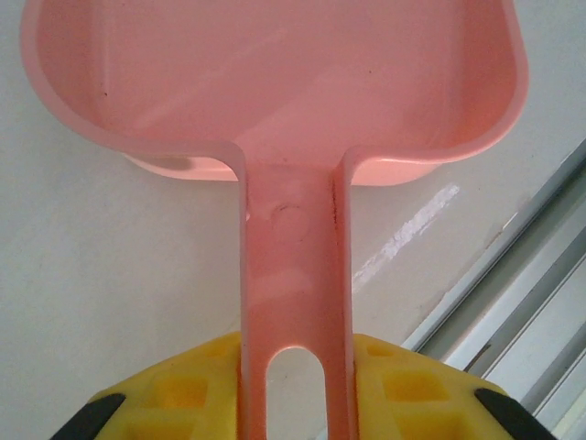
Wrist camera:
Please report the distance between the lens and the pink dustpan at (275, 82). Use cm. Maybe 13.4 cm.
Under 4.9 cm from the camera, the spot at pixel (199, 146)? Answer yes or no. no
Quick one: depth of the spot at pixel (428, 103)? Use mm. Roughly 135 mm.
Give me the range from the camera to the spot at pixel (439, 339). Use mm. It's roughly 144 mm from the lens.
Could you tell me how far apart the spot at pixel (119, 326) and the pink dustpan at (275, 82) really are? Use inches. Roughly 4.1 in in a straight line.
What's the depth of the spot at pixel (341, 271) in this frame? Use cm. Roughly 8.3 cm.
